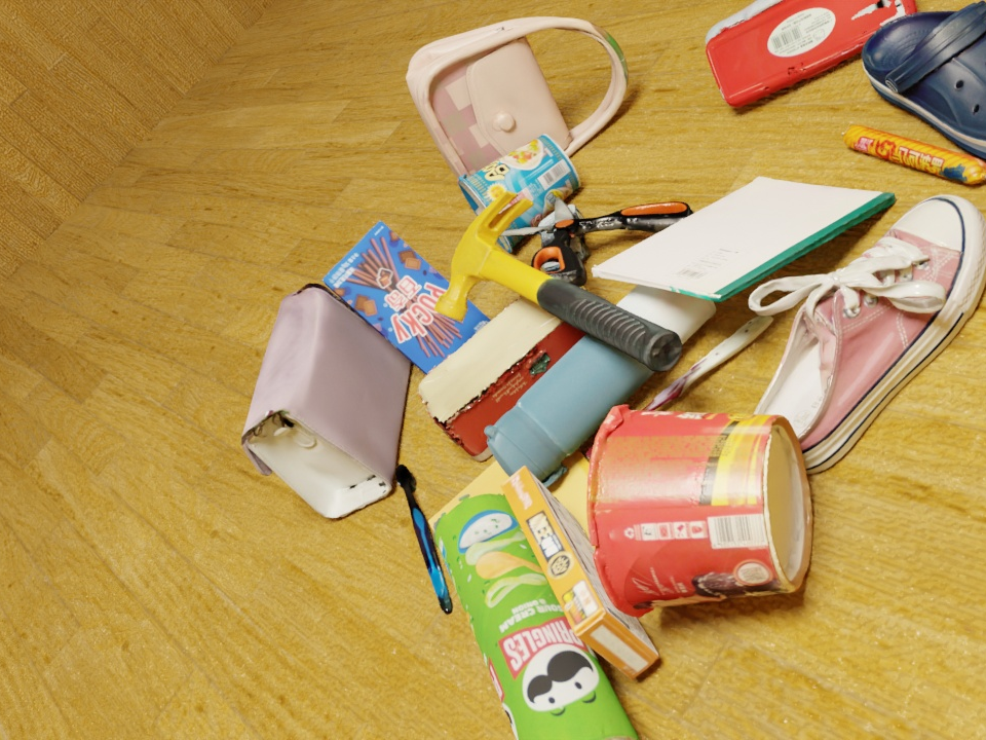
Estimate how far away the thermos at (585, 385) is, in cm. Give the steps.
Opposite edges: (684, 295), (506, 473)
Real span across the line of sight ≈ 20.7 cm
Span in pixels = √((684 − 506)² + (473 − 295)²) = 252 px
Focal length ≈ 940 px
Depth = focal length × real span ÷ span in pixels = 940 × 20.7 ÷ 252 = 77.2 cm
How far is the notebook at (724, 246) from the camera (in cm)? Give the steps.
Opposite edges: (592, 271), (893, 195)
Real span across the line of sight ≈ 25.4 cm
Span in pixels = √((893 − 592)² + (271 − 195)²) = 310 px
Depth = focal length × real span ÷ span in pixels = 940 × 25.4 ÷ 310 = 77.0 cm
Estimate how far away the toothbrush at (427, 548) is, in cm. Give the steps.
Opposite edges: (400, 464), (451, 612)
Real span across the line of sight ≈ 13.7 cm
Span in pixels = √((451 − 400)² + (612 − 464)²) = 157 px
Depth = focal length × real span ÷ span in pixels = 940 × 13.7 ÷ 157 = 82.0 cm
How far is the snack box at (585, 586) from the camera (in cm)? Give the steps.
Opposite edges: (513, 473), (637, 677)
Real span across the line of sight ≈ 16.4 cm
Span in pixels = √((637 − 513)² + (677 − 473)²) = 239 px
Depth = focal length × real span ÷ span in pixels = 940 × 16.4 ÷ 239 = 64.5 cm
